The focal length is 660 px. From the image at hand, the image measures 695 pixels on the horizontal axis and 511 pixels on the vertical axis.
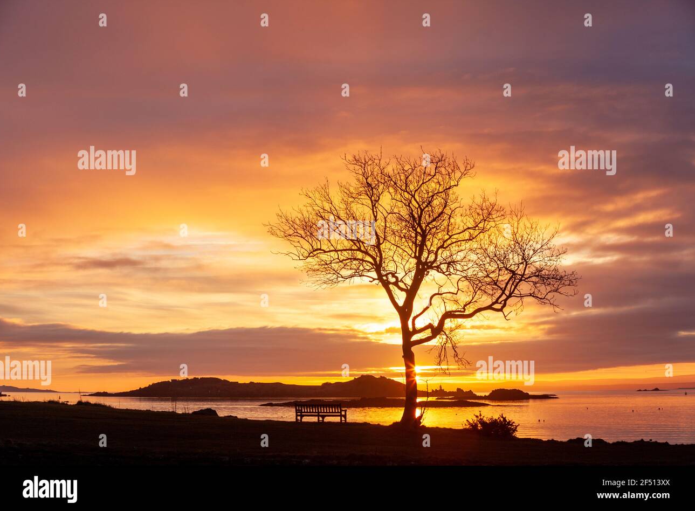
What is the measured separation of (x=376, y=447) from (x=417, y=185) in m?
14.4

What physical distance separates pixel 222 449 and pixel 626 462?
43.0 ft

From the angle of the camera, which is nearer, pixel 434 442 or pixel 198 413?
pixel 434 442

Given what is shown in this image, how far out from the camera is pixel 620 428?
77986mm

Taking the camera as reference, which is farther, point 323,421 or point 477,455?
point 323,421

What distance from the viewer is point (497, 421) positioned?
3263 centimetres

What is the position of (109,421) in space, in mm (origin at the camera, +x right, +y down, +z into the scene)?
(-10609, 7398, 29613)

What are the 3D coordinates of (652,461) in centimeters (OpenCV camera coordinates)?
(1016, 685, 2214)

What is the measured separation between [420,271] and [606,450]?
1213 centimetres

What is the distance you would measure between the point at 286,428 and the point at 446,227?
12727 mm

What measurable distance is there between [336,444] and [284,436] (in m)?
3.01

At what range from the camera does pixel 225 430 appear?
1119 inches

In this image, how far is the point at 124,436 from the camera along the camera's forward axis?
24.4 meters

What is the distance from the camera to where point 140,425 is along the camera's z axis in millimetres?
28742

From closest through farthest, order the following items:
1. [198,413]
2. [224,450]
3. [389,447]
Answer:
1. [224,450]
2. [389,447]
3. [198,413]

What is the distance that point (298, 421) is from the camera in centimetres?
3721

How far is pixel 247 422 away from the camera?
109ft

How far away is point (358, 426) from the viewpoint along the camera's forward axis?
33.6 m

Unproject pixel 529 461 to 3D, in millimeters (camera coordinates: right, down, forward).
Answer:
(5907, 6685, 21538)

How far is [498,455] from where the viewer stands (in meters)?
23.2
